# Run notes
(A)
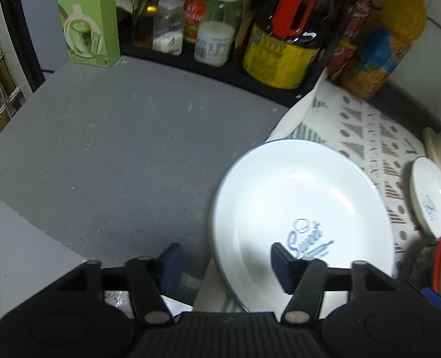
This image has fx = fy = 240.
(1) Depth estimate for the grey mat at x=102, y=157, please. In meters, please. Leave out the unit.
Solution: 0.252
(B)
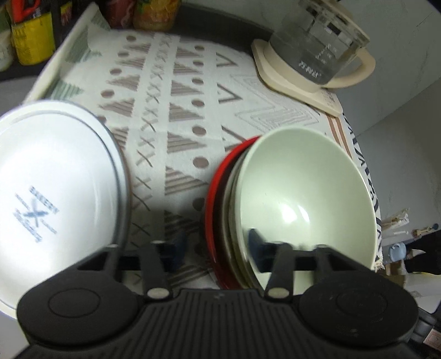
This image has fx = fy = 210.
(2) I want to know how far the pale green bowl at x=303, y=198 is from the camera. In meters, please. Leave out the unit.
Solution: 0.201
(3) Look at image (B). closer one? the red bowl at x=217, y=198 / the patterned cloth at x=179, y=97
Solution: red bowl
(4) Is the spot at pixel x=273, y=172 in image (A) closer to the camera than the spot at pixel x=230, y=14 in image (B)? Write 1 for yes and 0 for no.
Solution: 1
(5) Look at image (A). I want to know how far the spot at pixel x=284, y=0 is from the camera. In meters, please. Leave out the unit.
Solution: 0.213
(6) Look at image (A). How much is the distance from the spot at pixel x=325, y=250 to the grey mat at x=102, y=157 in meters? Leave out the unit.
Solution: 0.270
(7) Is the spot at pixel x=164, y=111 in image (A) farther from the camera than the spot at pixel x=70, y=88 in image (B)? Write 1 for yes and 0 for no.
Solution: 1
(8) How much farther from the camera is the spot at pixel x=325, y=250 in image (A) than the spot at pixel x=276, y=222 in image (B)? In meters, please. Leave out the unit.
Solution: 0.036
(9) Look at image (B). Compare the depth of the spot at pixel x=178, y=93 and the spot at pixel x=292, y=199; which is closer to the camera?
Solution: spot at pixel x=292, y=199
